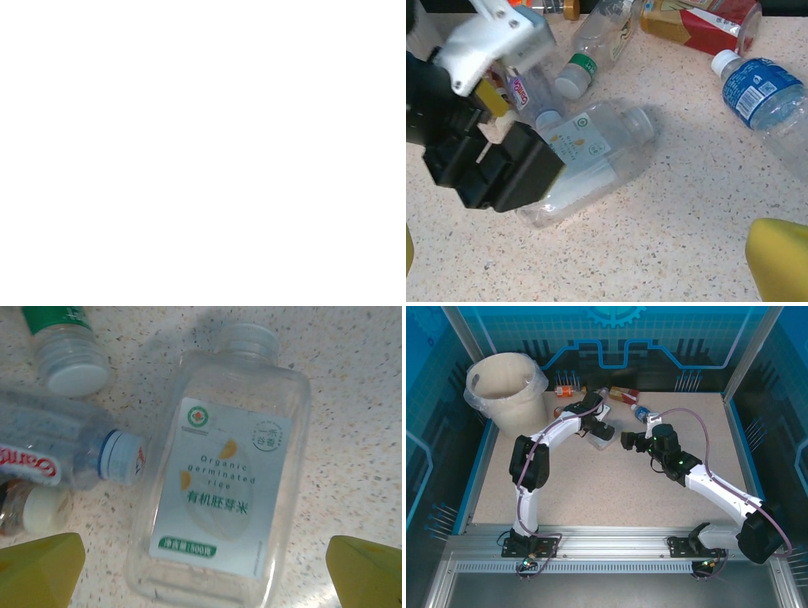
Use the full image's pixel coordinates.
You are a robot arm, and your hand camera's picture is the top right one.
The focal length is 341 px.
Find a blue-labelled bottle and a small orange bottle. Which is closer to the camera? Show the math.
Blue-labelled bottle: pixel (779, 108), depth ≈ 30.5 cm
Small orange bottle: pixel (540, 2), depth ≈ 56.6 cm
Depths: 30.5 < 56.6
Closer to the camera: blue-labelled bottle
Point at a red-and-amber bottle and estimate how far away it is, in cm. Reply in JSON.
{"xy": [701, 12], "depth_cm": 41.0}
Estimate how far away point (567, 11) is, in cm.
55.7
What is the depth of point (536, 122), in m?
0.403
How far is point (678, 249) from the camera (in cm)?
30.6
